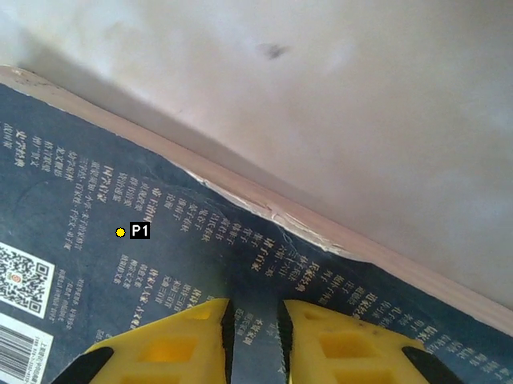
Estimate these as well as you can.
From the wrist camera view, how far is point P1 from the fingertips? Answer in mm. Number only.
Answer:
48
